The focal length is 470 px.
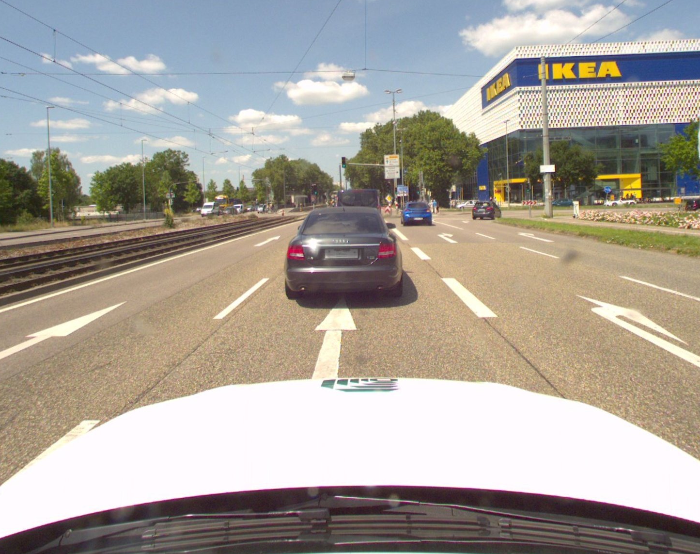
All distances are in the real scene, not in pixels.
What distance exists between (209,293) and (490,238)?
1230 centimetres

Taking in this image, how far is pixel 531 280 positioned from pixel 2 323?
27.2 feet

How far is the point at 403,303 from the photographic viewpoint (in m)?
7.00

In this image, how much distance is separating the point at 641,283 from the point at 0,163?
152 feet

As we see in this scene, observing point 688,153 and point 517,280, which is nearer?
point 517,280

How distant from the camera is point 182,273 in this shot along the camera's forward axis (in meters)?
10.4

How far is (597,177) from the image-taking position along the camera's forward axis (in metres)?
77.6

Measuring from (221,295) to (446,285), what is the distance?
3830 millimetres

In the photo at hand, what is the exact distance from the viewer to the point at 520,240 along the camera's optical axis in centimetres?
1700

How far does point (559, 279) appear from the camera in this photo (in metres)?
8.75

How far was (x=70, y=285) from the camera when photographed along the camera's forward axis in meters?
9.17

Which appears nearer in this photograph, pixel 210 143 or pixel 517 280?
pixel 517 280

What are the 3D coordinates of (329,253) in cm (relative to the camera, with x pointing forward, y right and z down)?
(683, -30, -35)

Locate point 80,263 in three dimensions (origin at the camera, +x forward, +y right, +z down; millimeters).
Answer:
(14335, -8134, -449)

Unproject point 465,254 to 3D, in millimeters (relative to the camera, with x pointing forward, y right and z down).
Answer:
(12864, 3164, -640)

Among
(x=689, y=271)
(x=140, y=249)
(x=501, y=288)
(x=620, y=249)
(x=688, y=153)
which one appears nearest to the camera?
(x=501, y=288)

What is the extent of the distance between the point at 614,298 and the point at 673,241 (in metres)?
8.54

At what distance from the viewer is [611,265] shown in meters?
10.5

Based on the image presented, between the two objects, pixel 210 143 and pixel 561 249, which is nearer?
pixel 561 249

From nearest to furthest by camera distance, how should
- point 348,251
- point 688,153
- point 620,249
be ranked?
point 348,251 → point 620,249 → point 688,153

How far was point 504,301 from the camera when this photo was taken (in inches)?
275

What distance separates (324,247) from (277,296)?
58.4 inches

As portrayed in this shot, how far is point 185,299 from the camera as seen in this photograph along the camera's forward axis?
767 centimetres
